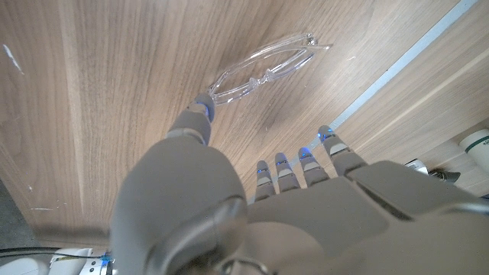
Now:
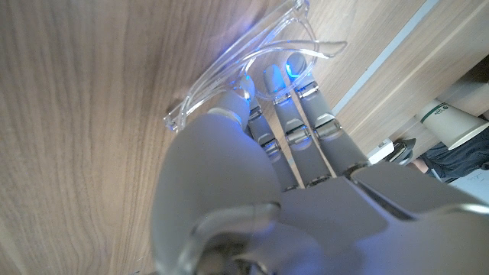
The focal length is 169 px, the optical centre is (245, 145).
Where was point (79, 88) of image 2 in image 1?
[150, 42]
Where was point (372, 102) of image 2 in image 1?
[395, 108]
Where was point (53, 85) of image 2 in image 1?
[135, 37]
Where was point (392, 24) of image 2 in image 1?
[414, 26]
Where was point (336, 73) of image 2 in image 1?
[353, 68]
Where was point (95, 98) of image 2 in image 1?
[157, 52]
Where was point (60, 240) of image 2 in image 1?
[110, 168]
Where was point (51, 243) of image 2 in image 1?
[103, 168]
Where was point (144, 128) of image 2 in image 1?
[184, 84]
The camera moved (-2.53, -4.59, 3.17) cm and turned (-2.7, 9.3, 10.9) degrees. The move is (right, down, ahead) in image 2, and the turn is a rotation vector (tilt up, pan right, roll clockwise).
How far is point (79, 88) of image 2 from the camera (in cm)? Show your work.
Match in image 1: (150, 42)
Lens distortion: small, but non-square pixels can throw off triangulation
Depth by eye ≈ 12.1 cm
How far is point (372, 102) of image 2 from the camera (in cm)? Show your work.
Match in image 1: (395, 108)
Lens distortion: small
Corrected for the turn = (395, 108) rotated by (2.7, -9.3, -10.9) degrees = (345, 82)
Parallax in x = 345 − 372 = -27 px
Pixels from centre = 345 − 245 = 100 px
Depth = (focal length × move right − pixels from centre × move ahead) ÷ parallax = (169 × (-2.53) − 100 × 3.17) ÷ (-27) = (-427.57 − 317) ÷ (-27) = -744.57 ÷ (-27) = 27.6 cm
